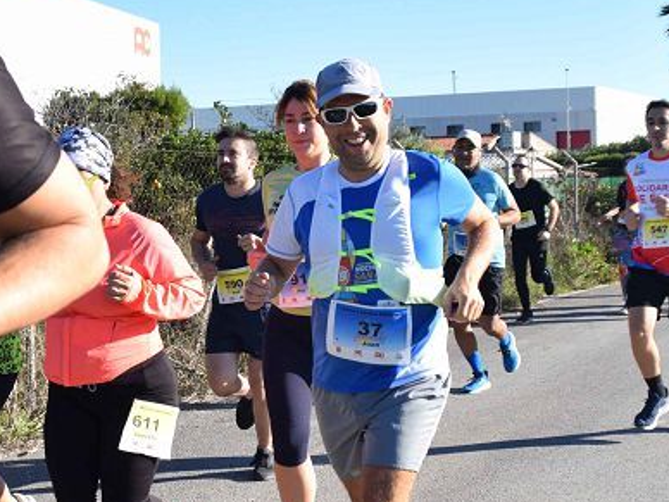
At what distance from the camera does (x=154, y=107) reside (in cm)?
1854

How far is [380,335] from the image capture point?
160 inches

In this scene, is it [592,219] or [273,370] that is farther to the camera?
[592,219]

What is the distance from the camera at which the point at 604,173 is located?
44137 mm

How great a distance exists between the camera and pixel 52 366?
4522mm

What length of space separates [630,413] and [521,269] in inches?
228

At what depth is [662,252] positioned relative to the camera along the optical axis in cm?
785

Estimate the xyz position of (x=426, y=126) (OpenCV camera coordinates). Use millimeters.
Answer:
(5852, -7930, 76567)

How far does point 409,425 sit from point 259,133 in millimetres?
11563

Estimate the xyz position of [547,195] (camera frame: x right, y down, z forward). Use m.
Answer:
(2.47, -0.64, 14.02)

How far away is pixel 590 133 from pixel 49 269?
73.7 m

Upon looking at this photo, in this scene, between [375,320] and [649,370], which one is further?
[649,370]

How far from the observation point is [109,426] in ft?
14.7

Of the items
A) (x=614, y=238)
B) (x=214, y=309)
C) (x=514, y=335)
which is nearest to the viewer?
(x=214, y=309)

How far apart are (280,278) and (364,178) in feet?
1.72

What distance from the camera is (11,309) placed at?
1.75 meters

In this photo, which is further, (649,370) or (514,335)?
(514,335)

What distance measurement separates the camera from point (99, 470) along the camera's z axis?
14.8ft

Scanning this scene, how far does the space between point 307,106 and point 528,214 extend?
29.5 feet

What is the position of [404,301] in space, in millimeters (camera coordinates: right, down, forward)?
(236, 172, 4081)

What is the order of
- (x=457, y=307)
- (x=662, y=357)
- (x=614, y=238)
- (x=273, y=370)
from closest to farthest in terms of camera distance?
1. (x=457, y=307)
2. (x=273, y=370)
3. (x=662, y=357)
4. (x=614, y=238)

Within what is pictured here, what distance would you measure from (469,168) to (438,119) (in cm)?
6867

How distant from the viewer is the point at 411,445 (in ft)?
12.9
